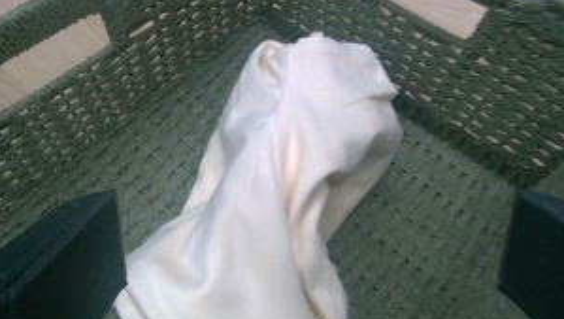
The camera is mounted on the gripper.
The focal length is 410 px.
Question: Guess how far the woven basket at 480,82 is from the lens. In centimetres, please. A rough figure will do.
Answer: About 27 cm.

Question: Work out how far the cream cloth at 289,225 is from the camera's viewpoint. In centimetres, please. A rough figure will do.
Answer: About 19 cm.

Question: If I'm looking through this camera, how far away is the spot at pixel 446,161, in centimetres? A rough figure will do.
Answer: About 29 cm.

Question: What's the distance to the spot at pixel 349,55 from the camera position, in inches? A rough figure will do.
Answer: About 9 in.

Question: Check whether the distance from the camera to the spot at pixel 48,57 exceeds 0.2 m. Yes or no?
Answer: Yes.

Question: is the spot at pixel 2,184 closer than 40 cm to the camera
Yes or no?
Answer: Yes.

